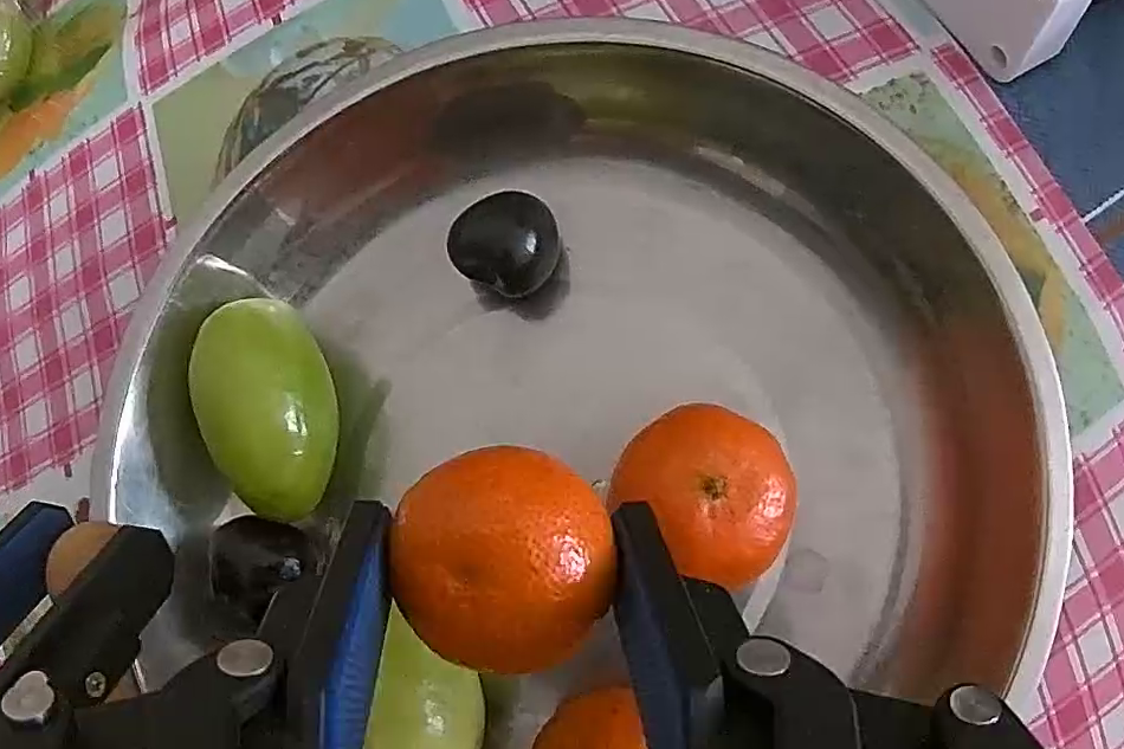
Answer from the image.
how long the big green fruit at (263,396) is (centimeters)?
=> 6
Between the orange at (499,556) and the metal bowl at (769,252), which is further from where the shot was taken?
=> metal bowl
